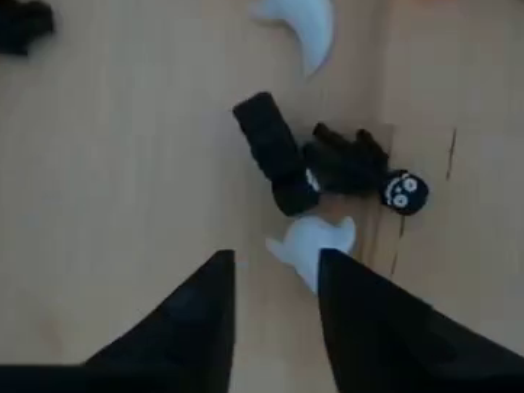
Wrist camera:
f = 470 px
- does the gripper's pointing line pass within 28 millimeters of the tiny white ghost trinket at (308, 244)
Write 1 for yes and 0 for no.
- 1
